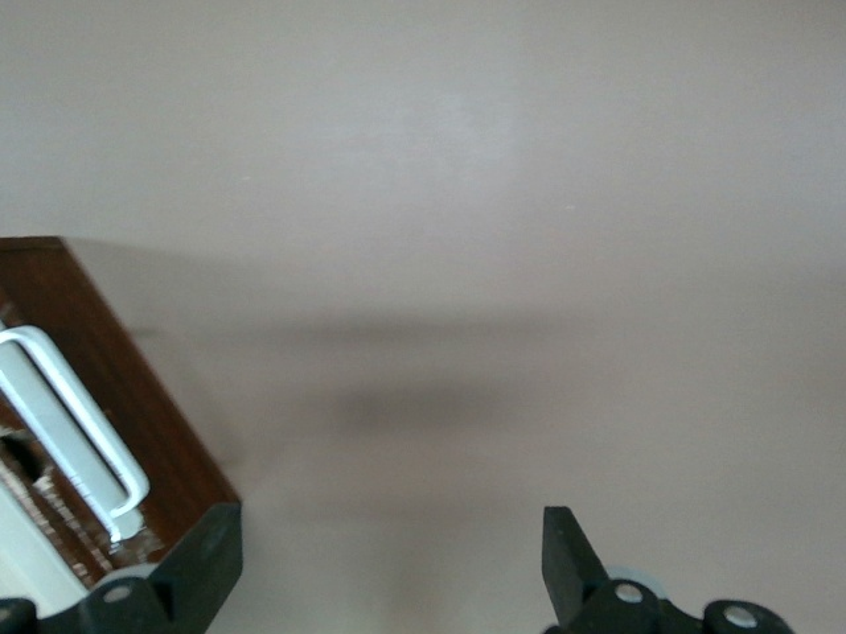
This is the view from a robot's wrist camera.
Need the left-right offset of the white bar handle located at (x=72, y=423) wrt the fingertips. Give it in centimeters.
27.3 cm left
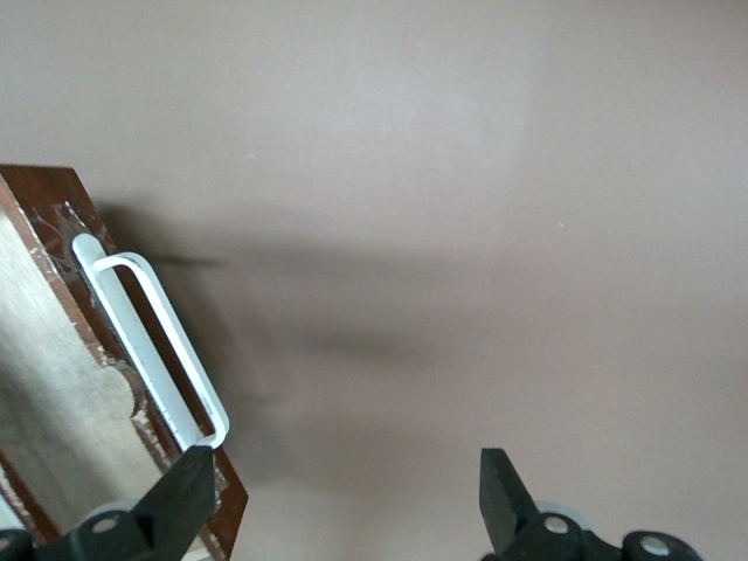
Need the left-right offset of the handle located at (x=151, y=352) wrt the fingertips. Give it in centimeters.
16.4 cm left
